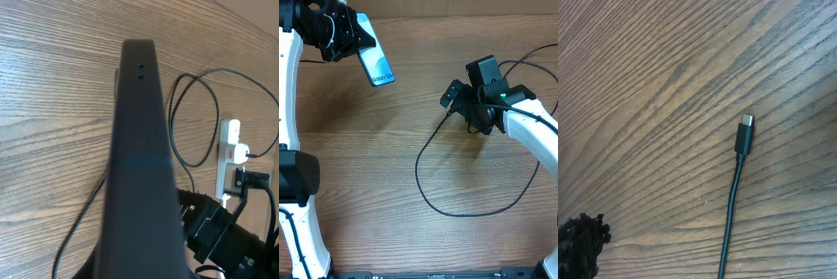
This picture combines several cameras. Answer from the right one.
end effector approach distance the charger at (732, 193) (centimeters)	8.0
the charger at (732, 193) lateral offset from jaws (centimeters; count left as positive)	-0.6
